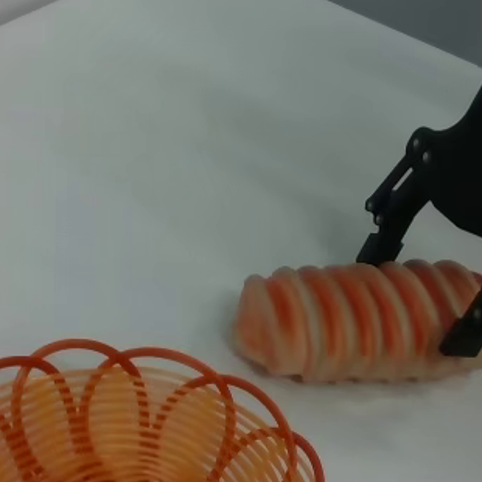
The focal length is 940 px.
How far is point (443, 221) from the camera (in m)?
0.559
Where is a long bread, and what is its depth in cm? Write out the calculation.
Pixel: (350, 321)
Edges: (231, 332), (455, 318)
Apparent size = sqrt((455 - 231)^2 + (332 - 318)^2) = 224 px
Physical size ≈ 9.9 cm
Distance from the camera = focal length * physical size / apparent size = 940 * 9.9 / 224 = 41.5 cm
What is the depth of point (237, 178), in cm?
54.0
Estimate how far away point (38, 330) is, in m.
0.407
